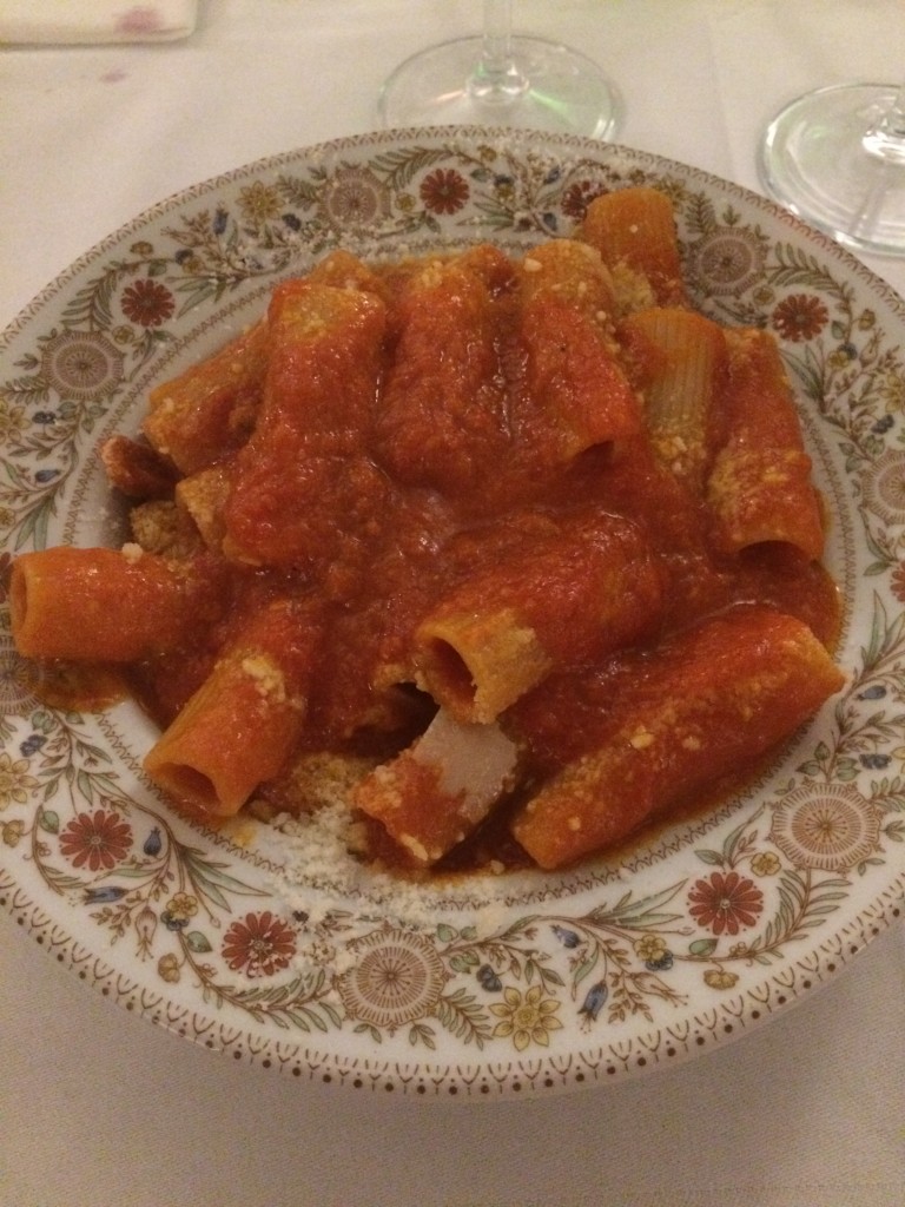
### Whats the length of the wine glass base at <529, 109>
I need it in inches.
about 2.9in

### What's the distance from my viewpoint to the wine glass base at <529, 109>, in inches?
about 17.7in

